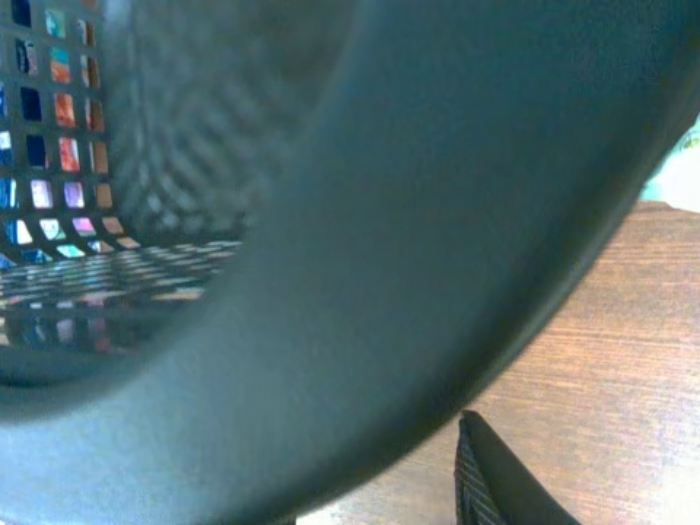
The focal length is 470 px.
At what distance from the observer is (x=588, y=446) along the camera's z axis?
0.280 m

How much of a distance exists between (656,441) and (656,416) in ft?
0.049

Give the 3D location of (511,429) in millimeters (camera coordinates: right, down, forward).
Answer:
(106, 110, 304)

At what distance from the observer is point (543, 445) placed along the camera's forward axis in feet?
0.964

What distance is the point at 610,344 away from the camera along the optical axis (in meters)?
0.269

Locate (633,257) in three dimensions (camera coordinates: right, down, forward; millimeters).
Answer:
(163, -3, 260)

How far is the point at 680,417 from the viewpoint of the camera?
0.254m

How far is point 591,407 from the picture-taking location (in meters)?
0.278

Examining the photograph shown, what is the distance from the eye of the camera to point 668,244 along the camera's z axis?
250mm

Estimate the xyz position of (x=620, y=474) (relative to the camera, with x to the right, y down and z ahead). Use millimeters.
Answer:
(162, 127, 272)

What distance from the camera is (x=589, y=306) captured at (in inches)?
10.78

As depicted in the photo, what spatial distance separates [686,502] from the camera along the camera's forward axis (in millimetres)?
256

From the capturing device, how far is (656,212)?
0.827 ft

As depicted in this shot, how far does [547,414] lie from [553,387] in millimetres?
19

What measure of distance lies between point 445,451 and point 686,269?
19.3 centimetres
